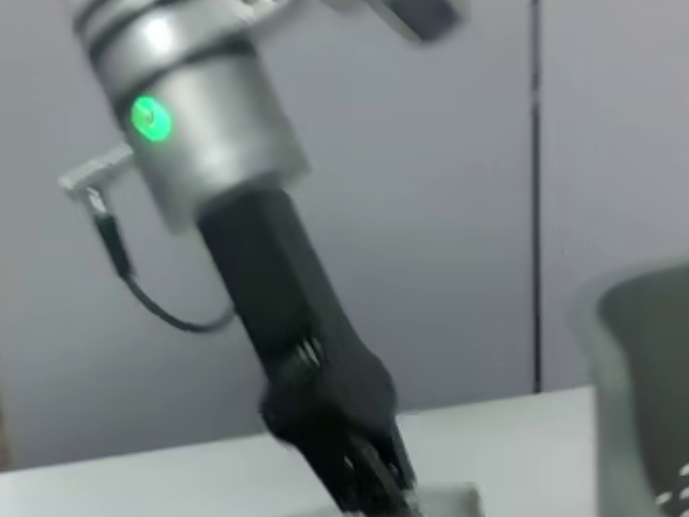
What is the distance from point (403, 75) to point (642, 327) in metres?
0.38

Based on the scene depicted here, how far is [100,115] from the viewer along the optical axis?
0.81 meters

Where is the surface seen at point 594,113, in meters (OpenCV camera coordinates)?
(0.160, -0.093, 0.844)

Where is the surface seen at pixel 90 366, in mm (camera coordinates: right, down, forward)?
(-180, 76, 878)

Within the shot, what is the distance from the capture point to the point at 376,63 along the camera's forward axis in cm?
82.1

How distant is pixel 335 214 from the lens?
85.5cm

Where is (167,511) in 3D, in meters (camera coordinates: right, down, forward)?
(-0.101, 0.145, 0.705)

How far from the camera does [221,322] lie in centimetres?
86.6

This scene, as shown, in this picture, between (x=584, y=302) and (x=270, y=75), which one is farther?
(x=270, y=75)

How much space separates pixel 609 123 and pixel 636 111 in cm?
1.8

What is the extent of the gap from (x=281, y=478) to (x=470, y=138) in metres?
0.26

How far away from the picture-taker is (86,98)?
80.9 centimetres

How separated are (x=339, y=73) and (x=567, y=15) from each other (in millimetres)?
145

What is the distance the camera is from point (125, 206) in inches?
32.88

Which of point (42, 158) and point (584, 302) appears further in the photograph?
point (42, 158)

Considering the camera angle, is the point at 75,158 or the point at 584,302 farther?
the point at 75,158

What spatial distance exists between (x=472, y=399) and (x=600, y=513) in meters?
0.47

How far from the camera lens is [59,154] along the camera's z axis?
82.1 centimetres

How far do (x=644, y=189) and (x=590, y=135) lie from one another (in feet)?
0.18

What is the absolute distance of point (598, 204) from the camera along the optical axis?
0.87 meters

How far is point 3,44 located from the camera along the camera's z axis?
0.79 meters
